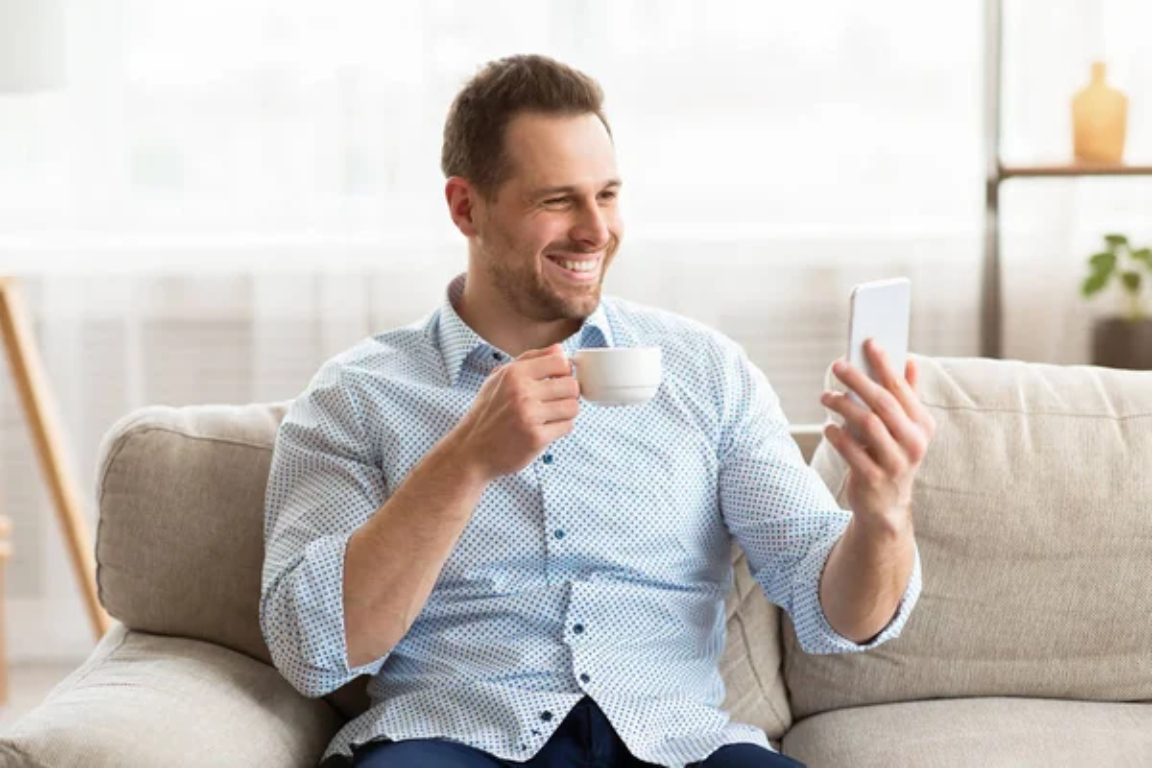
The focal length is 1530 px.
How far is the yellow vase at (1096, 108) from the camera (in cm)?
312.3
